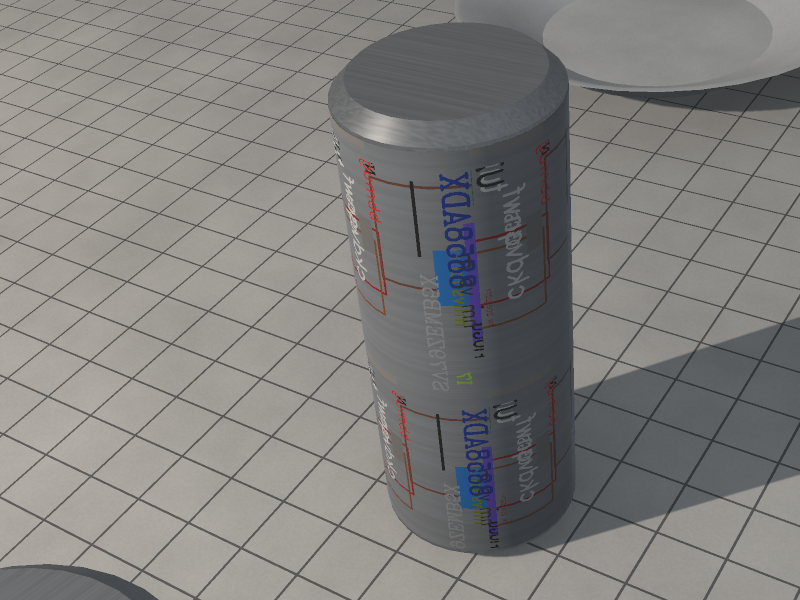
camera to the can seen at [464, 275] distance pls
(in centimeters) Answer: 26.8 centimetres
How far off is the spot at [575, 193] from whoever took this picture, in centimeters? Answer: 46.2 centimetres
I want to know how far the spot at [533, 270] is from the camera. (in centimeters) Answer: 27.4 centimetres
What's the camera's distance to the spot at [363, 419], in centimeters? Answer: 37.6 centimetres
